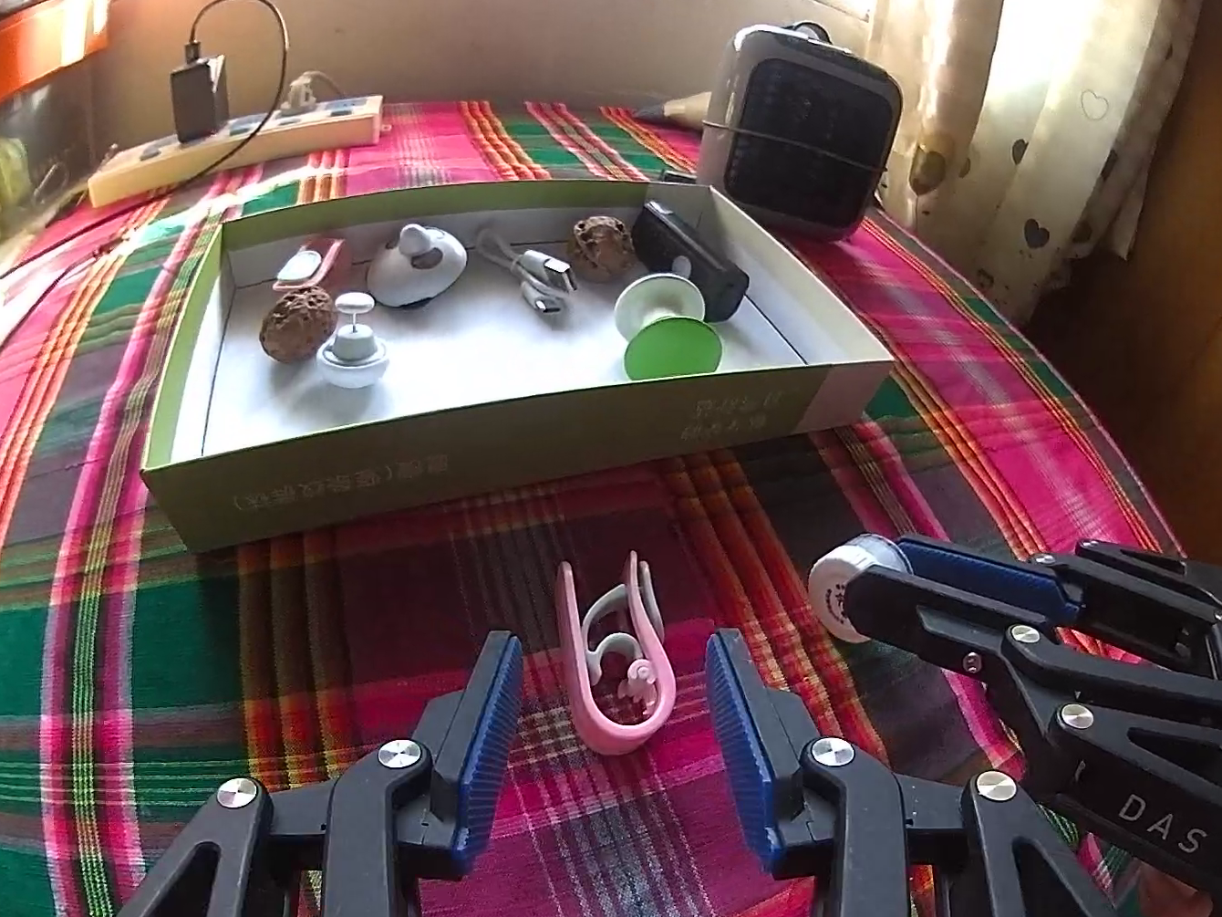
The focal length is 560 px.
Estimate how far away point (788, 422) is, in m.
0.19
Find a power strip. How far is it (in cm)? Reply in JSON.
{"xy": [340, 122], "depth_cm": 30.3}
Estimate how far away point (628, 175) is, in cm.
34.4
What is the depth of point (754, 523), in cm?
17.3
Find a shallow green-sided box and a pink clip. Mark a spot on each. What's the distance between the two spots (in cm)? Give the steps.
Shallow green-sided box: pixel (487, 414), depth: about 13.2 cm
Pink clip: pixel (649, 682), depth: about 12.7 cm
Offset in the image plane: about 7.4 cm
Depth offset = 13.2 - 12.7 = 0.5 cm
Total distance = sqrt(offset in the image plane^2 + depth offset^2) = sqrt(7.4^2 + 0.5^2) = 7.4 cm
